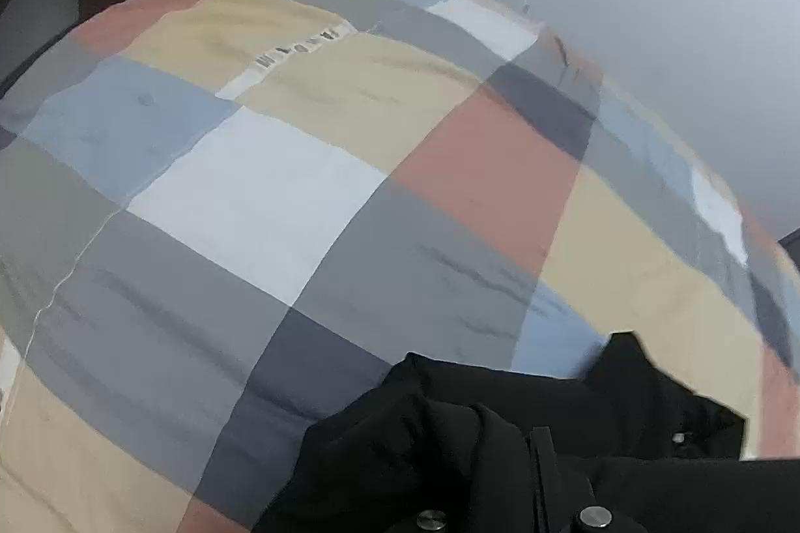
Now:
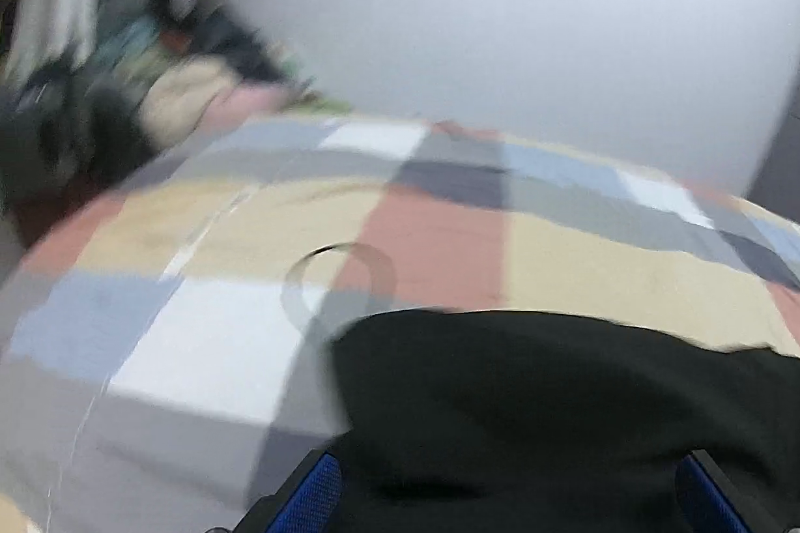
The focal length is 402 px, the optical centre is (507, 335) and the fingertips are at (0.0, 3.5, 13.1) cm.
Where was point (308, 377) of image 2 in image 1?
[341, 267]
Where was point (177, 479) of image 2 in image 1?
[179, 335]
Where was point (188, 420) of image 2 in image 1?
[205, 272]
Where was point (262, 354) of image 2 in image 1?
[300, 225]
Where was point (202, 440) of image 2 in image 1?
[215, 299]
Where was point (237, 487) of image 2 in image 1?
[244, 364]
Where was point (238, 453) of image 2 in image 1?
[252, 328]
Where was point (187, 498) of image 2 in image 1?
[189, 360]
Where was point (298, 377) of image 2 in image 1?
[330, 263]
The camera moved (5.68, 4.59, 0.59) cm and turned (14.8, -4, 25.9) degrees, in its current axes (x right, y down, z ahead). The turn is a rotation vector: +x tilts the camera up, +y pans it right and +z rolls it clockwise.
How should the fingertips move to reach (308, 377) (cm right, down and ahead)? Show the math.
In image 1: (341, 267)
Lens distortion: too large to triangulate
Estimated depth ≈ 29.5 cm
Right of the camera ≈ -16.0 cm
Down from the camera ≈ 3.4 cm
Offset = (right, down, depth) − fingertips = (-16.0, 3.4, 29.5) − (0.0, 3.5, 13.1) = (-16.0, -0.1, 16.4) cm
Would the fingertips close on that exact spot? no
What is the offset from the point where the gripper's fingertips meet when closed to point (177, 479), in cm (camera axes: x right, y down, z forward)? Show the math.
In image 1: (179, 335)
Lens distortion: too large to triangulate
Estimated depth ≈ 19.8 cm
Right of the camera ≈ -23.3 cm
Down from the camera ≈ 10.2 cm
Offset = (right, down, depth) − fingertips = (-23.3, 10.2, 19.8) − (0.0, 3.5, 13.1) = (-23.3, 6.7, 6.7) cm
Would the fingertips close on that exact spot? no
